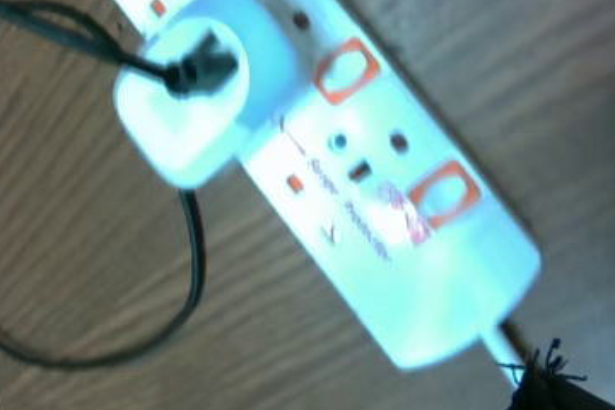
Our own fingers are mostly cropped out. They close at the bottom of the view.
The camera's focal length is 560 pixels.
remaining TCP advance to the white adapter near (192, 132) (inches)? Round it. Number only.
4
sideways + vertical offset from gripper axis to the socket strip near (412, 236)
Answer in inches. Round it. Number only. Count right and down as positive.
(2, 1)
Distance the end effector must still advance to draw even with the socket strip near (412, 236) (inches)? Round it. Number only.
4
